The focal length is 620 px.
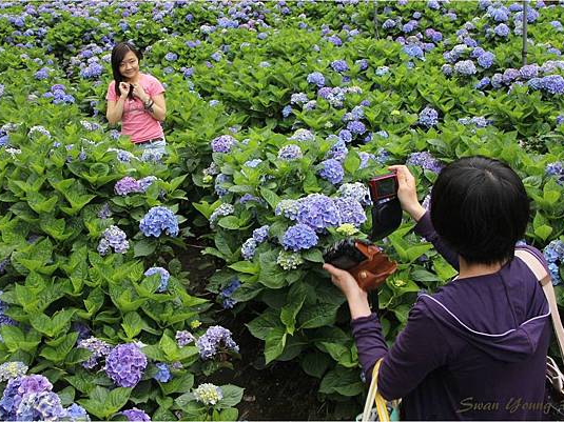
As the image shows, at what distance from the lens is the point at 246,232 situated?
262cm

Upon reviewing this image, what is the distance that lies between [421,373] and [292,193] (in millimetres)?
1388

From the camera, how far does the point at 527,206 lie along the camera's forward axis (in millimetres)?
1307

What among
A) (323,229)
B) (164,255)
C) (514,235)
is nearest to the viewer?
(514,235)

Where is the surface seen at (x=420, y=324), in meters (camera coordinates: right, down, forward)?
(0.29, 0.24, 1.31)

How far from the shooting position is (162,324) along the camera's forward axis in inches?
85.9

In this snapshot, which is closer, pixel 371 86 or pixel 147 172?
pixel 147 172

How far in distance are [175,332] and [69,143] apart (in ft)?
4.91

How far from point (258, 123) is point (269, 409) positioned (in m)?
2.54

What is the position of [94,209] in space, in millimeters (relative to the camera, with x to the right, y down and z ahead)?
(-856, -5, 2826)

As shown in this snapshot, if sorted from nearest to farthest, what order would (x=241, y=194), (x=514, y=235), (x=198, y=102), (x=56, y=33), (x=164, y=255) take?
(x=514, y=235) < (x=241, y=194) < (x=164, y=255) < (x=198, y=102) < (x=56, y=33)

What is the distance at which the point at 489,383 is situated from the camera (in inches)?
52.5

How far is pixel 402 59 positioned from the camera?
5.13m

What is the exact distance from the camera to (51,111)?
165 inches

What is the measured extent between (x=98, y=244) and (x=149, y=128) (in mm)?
1550

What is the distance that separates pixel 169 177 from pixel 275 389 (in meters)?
1.40

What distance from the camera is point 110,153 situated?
10.1 ft

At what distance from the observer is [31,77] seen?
5.40 meters

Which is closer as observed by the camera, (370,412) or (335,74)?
(370,412)

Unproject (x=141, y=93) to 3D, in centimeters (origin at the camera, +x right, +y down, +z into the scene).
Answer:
(-88, -74, 387)

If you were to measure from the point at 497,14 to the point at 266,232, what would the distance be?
4.39 meters

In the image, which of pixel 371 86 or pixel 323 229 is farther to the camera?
pixel 371 86

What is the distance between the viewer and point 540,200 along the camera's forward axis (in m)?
2.45
